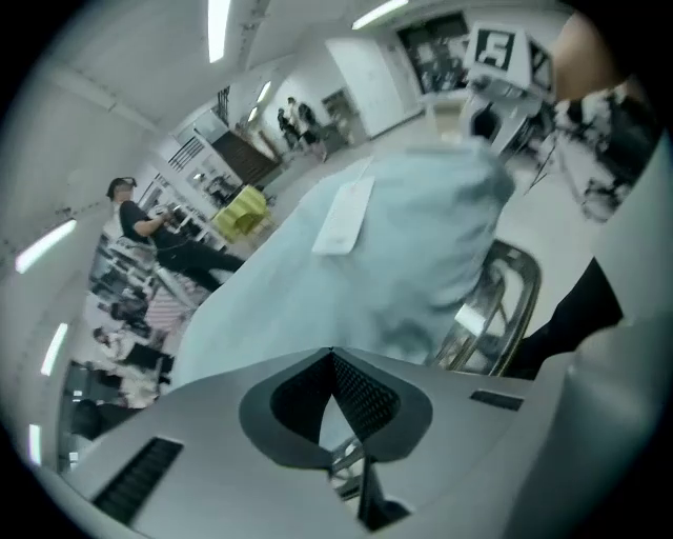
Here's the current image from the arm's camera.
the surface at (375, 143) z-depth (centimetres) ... 261
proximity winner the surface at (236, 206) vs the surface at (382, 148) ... surface at (236, 206)
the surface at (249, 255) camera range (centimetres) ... 222
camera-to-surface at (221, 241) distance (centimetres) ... 275
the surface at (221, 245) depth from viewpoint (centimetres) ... 277
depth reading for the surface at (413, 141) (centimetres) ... 202
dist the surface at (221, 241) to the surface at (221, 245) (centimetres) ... 8
